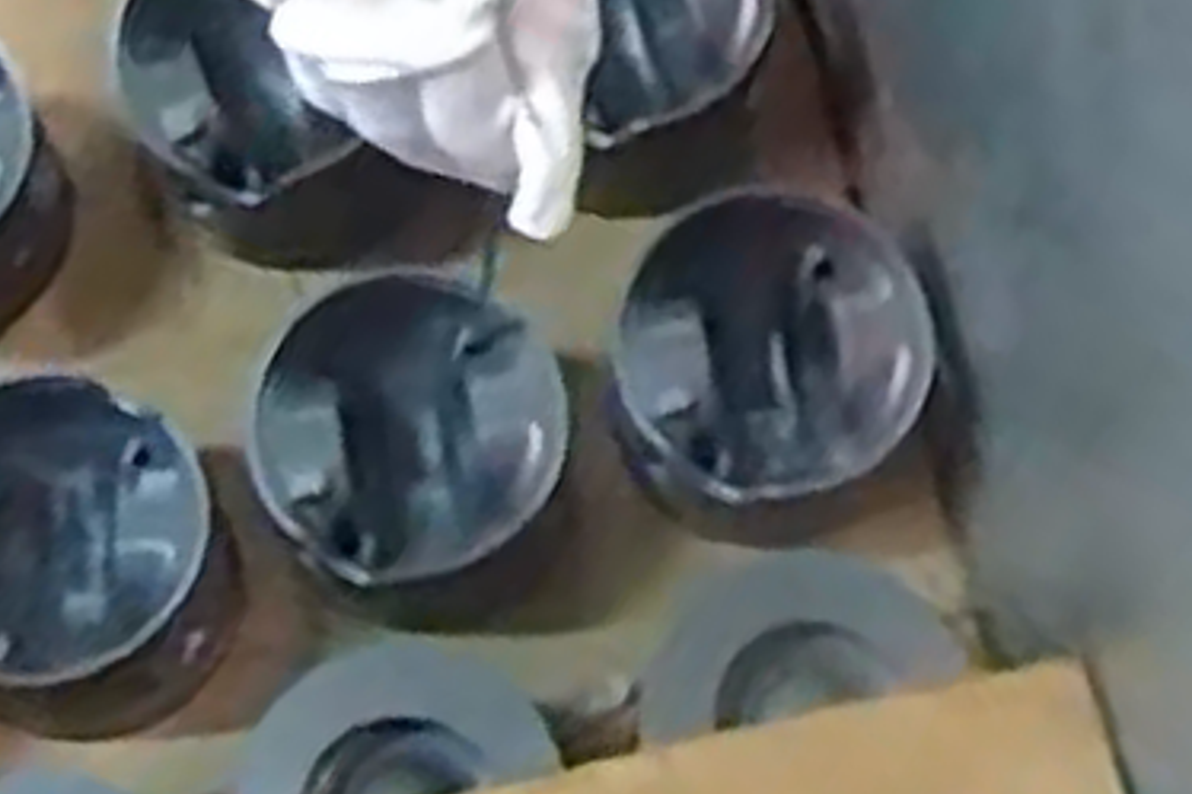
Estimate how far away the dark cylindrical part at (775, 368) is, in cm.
63.1
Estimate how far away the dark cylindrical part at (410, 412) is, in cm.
62.7
